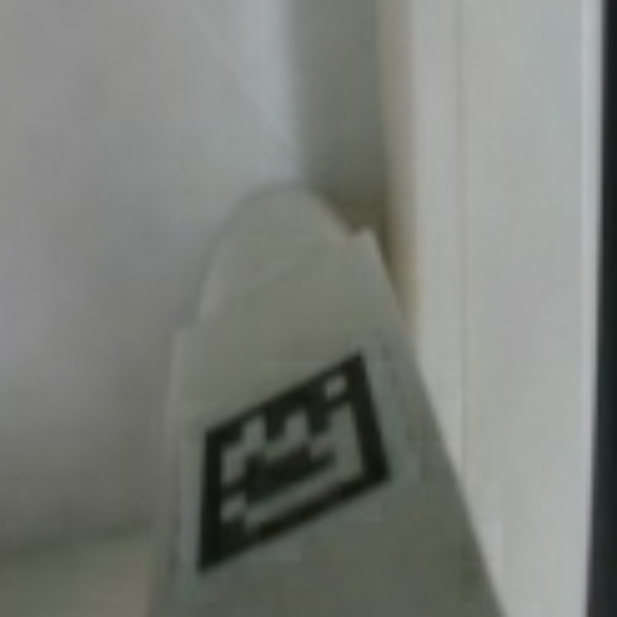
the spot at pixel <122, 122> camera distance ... 14.2 centimeters
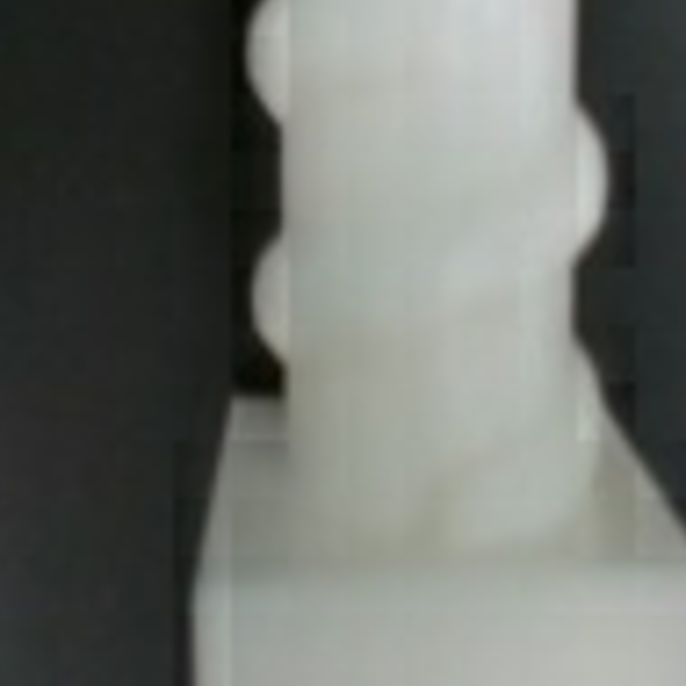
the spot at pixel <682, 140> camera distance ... 9.4 centimeters
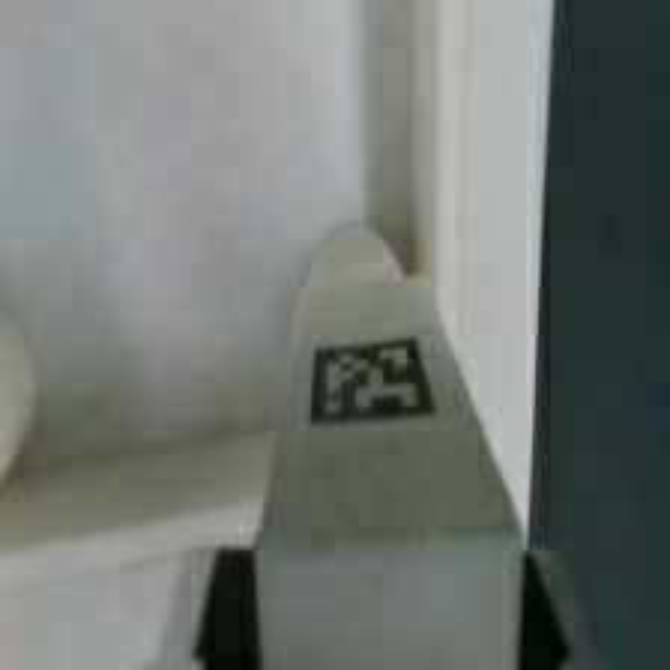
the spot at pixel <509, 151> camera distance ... 12.0 centimeters
